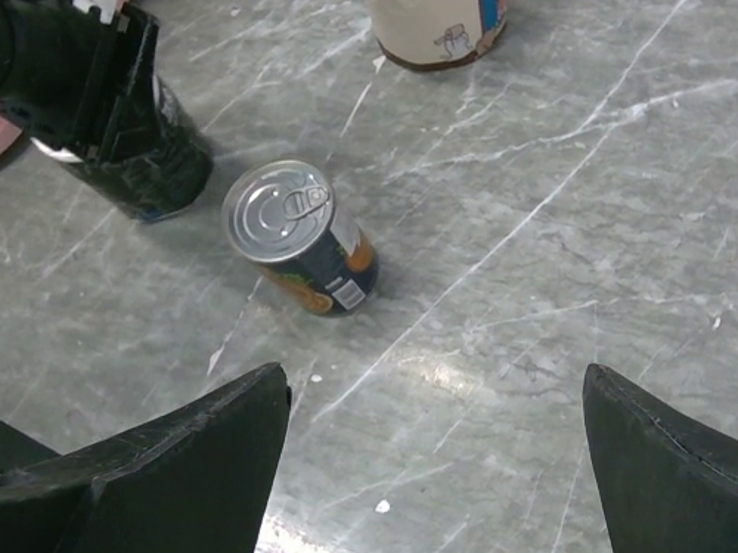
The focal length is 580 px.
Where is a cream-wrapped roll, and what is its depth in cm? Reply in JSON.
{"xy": [437, 6], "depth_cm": 44.5}
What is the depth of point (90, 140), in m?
0.357
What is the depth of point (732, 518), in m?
0.068
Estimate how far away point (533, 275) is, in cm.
43.6
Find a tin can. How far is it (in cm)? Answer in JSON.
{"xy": [287, 221], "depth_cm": 36.0}
